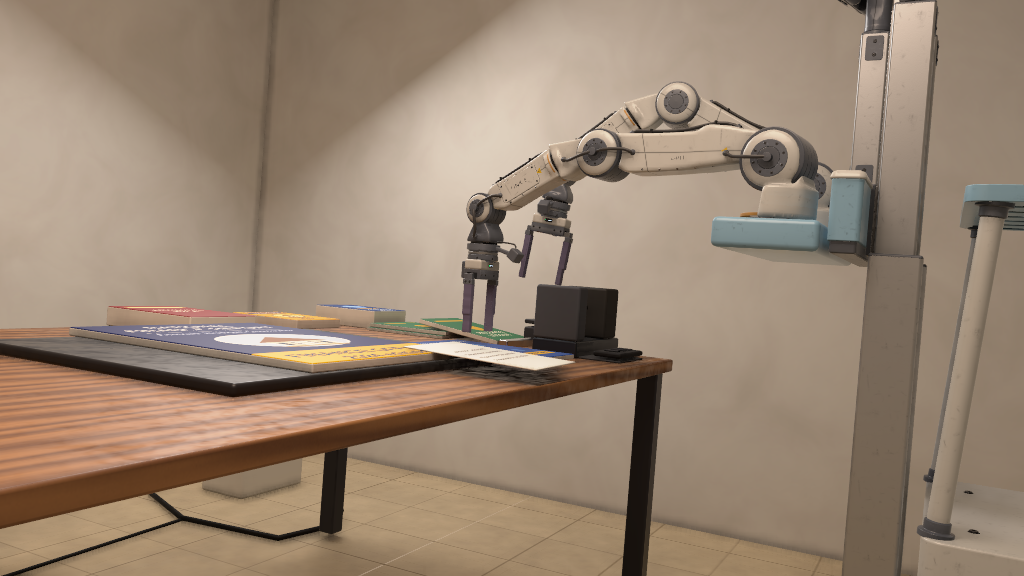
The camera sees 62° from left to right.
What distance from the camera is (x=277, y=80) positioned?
4.41m

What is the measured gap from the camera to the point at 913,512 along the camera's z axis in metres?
3.02

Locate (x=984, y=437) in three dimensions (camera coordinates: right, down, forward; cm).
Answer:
(163.0, 51.6, 292.2)

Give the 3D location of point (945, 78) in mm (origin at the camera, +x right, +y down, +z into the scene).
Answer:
(1534, -742, 2999)

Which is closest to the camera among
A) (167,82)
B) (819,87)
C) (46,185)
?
(819,87)

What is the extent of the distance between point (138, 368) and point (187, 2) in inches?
123.56

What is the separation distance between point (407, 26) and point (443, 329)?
2.05m

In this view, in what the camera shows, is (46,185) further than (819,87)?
Yes

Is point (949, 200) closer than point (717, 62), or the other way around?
point (949, 200)

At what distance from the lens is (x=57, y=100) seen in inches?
134.44

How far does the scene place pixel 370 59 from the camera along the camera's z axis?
13.595ft

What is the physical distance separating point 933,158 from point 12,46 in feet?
11.30

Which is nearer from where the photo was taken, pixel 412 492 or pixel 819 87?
pixel 819 87

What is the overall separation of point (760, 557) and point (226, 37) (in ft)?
11.08

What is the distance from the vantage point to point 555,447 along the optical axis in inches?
143.88

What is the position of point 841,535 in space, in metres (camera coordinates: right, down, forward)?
(1.215, 0.913, 3.125)

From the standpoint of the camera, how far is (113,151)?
12.005ft

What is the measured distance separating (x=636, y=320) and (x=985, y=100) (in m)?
1.49

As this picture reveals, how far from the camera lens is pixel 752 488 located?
3274mm

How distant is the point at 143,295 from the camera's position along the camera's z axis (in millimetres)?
3852

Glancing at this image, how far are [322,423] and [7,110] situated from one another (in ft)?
9.37

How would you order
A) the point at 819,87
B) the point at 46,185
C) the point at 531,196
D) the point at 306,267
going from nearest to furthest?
the point at 531,196
the point at 819,87
the point at 46,185
the point at 306,267

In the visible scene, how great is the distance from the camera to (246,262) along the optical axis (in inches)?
173.32
